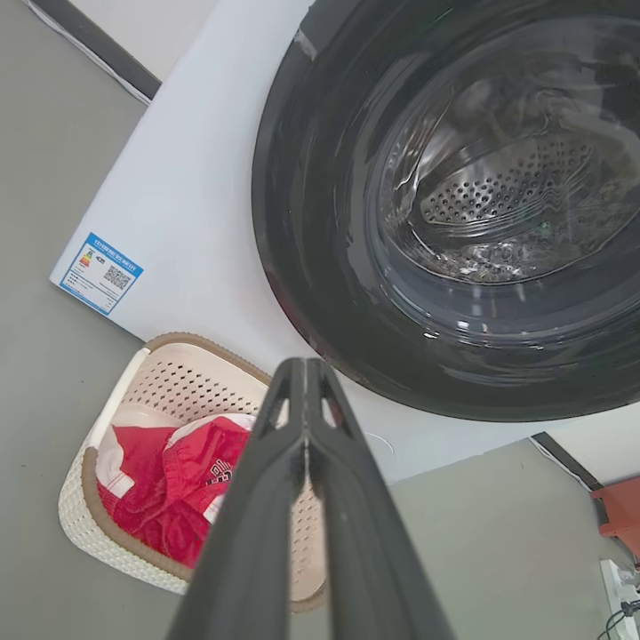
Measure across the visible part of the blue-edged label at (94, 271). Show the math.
Physical span ~ 7.1 cm
Endpoints: (75, 258), (125, 293)
Apparent span = sqrt((125 - 75)**2 + (293 - 258)**2) = 61 px
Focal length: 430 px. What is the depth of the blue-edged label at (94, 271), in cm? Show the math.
Depth = focal length * physical span / apparent span = 430 * 7.1 / 61 = 50.0 cm
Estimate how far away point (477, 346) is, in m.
0.48
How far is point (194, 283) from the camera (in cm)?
50.4
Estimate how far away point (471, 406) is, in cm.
51.1
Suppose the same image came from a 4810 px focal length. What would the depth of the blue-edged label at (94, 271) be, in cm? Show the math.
Depth = focal length * physical span / apparent span = 4810 * 7.1 / 61 = 559.9 cm
